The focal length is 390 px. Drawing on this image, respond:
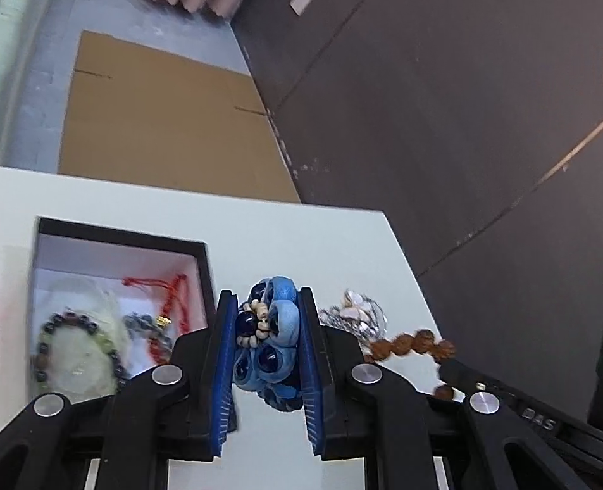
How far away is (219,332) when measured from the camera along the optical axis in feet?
0.31

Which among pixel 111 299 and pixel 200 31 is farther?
pixel 200 31

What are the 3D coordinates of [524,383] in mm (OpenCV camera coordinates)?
(447, 285, 649)

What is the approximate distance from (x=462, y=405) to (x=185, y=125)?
1126 millimetres

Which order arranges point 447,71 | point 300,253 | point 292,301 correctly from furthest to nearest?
1. point 447,71
2. point 300,253
3. point 292,301

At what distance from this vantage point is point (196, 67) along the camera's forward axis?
1.26 meters

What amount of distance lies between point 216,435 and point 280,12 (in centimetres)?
155.4

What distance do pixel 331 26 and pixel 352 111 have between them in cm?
32.9

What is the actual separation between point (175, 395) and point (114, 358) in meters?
0.16

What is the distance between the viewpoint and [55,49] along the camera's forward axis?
890mm

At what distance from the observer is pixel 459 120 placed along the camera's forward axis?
78.9 centimetres

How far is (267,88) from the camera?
4.455 feet

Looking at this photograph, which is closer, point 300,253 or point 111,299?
point 111,299

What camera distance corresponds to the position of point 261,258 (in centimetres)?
34.2

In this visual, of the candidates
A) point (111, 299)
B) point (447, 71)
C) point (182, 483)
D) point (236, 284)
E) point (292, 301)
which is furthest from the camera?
point (447, 71)

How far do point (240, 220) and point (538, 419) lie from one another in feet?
0.94

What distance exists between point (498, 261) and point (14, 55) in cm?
86.9

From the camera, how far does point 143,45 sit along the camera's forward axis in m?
1.15

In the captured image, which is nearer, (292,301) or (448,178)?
(292,301)

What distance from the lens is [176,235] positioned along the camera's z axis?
0.30 meters

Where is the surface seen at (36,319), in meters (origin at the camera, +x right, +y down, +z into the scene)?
(-0.158, 0.050, 0.193)

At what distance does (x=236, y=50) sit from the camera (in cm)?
150.8

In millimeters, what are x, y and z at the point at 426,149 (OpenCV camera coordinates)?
(294, -215, 857)
